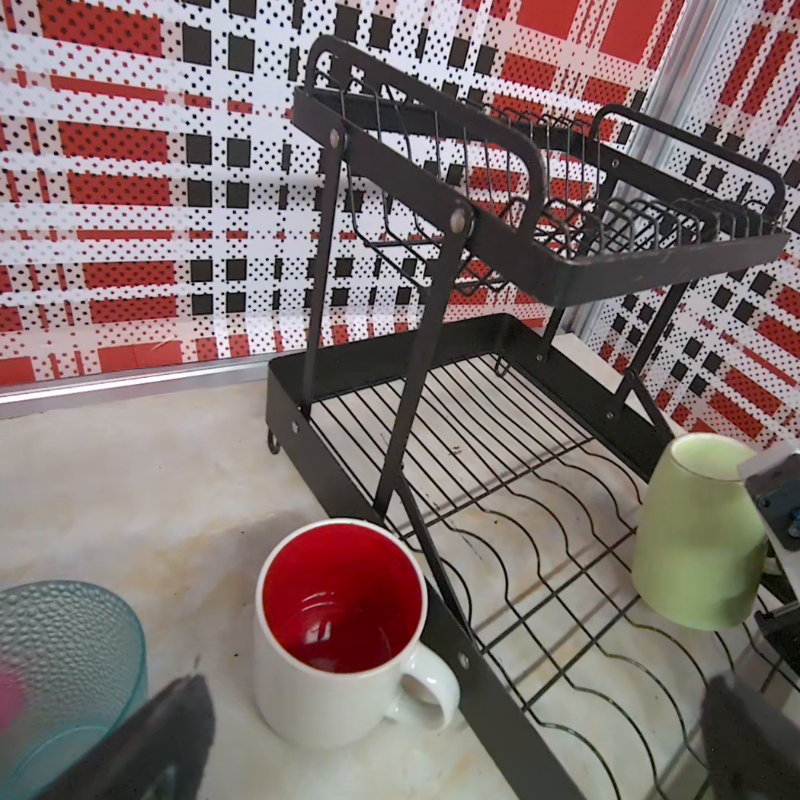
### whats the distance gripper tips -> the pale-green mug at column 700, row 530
about 10.8 inches

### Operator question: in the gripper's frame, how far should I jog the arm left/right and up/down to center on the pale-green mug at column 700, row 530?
6.1 inches to the right, 4.7 inches down

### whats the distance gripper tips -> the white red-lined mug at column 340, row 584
about 8.9 inches

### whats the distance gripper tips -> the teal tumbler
about 9.2 inches

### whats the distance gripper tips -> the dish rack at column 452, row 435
about 15.5 inches

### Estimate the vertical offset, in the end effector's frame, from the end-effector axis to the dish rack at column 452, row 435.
5.9 inches down

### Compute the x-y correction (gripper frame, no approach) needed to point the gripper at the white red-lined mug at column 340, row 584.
2.6 inches to the left, 5.3 inches down

